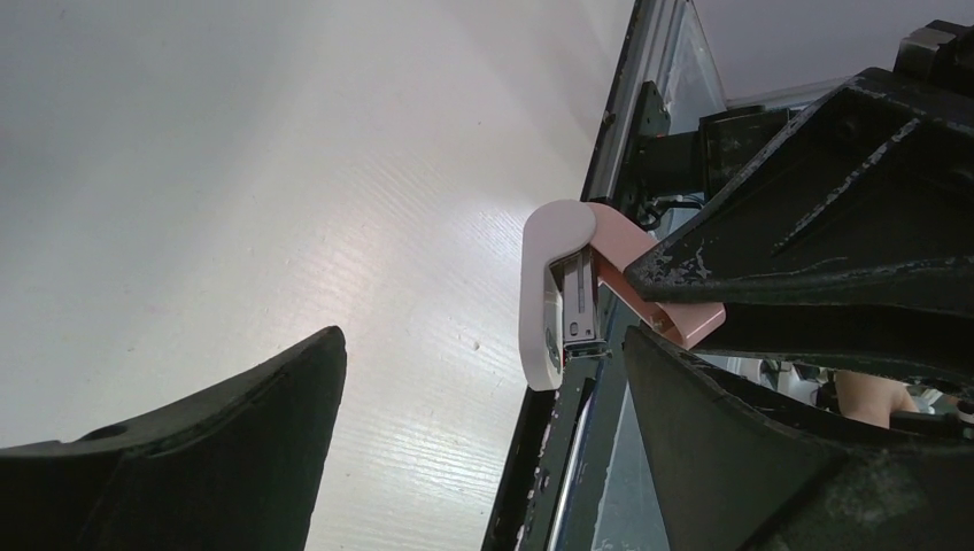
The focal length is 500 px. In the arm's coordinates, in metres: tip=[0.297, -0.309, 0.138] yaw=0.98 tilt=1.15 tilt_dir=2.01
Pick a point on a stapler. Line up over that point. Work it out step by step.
Stapler: pixel (582, 240)
Spot straight below the gripper: (280, 320)
Offset right in the picture ≈ 0.033 m
Offset up in the picture ≈ 0.030 m
Picture right, in the arm's axes = (cos(yaw), sin(yaw)) = (cos(0.98), sin(0.98)) = (0.557, 0.830)
Picture up, in the arm's axes = (-sin(yaw), cos(yaw)) = (-0.830, 0.557)
Move = offset right × picture right + offset up × picture up = 0.033 × (0.557, 0.830) + 0.030 × (-0.830, 0.557) = (-0.007, 0.044) m
New position = tip + move = (0.297, -0.309) + (-0.007, 0.044) = (0.290, -0.265) m
Length of the move = √((-0.007)² + 0.044²) = 0.045 m
Lined up to begin with (within 0.02 m)? 0.045 ≥ 0.02, so no
